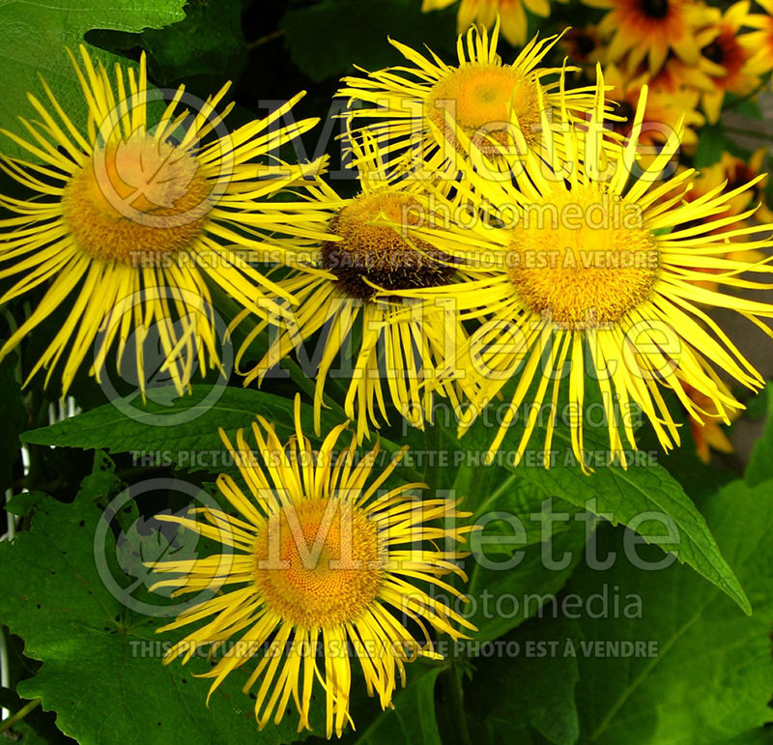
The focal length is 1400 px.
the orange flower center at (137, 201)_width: 3 centimetres.
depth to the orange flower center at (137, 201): 29 centimetres.
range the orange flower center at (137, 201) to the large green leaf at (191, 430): 7 centimetres.
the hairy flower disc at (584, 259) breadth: 3 centimetres.
